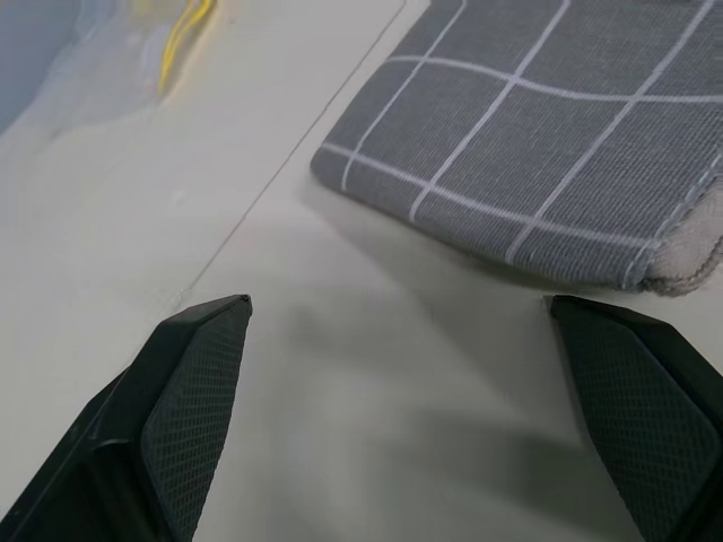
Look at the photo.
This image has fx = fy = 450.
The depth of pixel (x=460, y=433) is 3.9 inches.
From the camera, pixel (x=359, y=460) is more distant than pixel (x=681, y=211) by 0.9 inches.
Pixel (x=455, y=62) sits 5.4 inches from the camera.
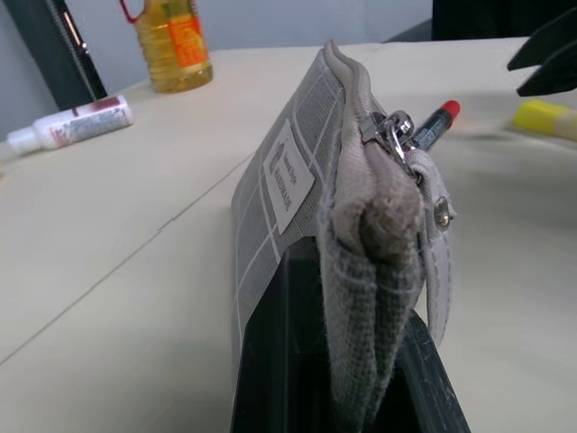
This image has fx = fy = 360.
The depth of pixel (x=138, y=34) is 21.3 inches.
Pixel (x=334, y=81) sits 5.3 inches from the camera.
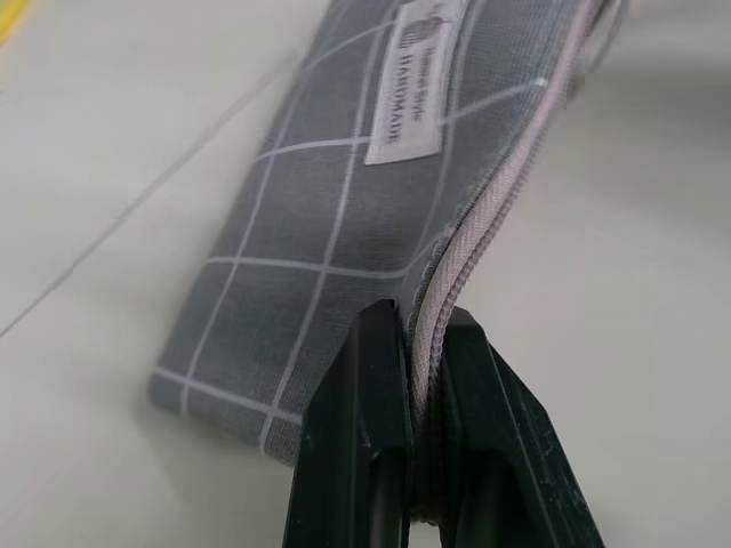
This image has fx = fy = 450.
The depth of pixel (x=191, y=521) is 4.8 inches.
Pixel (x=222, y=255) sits 6.7 inches from the camera.
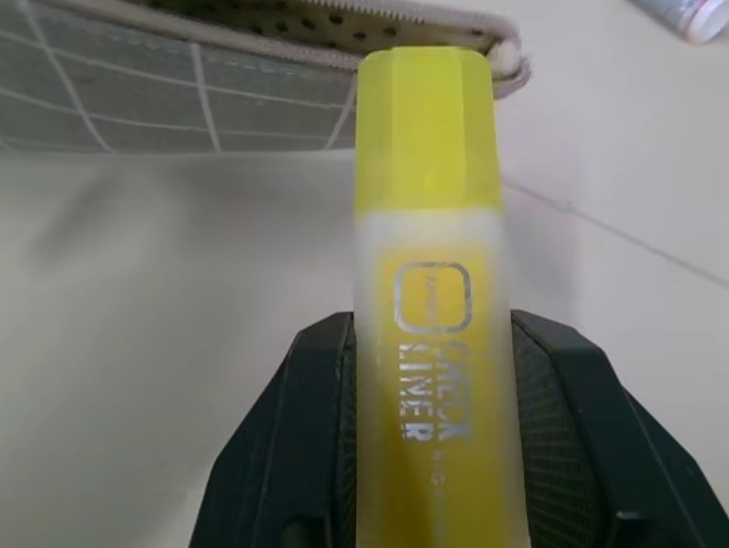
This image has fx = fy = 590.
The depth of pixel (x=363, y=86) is 4.1 inches.
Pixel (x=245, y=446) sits 2.6 inches from the camera.
